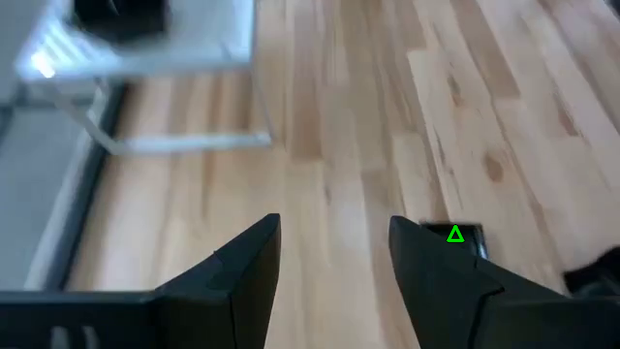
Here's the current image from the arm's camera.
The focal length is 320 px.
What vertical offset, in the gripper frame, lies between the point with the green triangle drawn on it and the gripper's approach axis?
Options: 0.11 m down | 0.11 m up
0.11 m down
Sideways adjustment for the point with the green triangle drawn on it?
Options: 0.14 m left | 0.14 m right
0.14 m right
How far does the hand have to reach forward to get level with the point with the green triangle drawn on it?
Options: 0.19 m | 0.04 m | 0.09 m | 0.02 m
0.19 m
